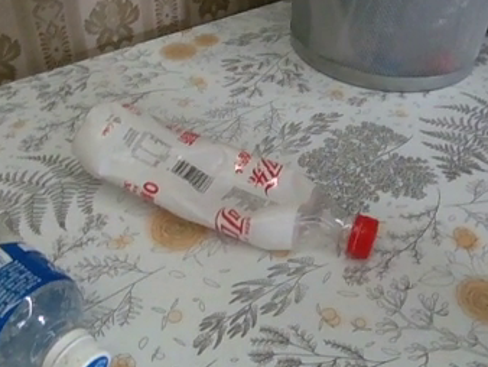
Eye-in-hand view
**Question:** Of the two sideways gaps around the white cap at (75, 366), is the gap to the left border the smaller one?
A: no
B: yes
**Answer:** B

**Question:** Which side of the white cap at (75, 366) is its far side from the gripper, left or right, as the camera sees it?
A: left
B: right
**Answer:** A

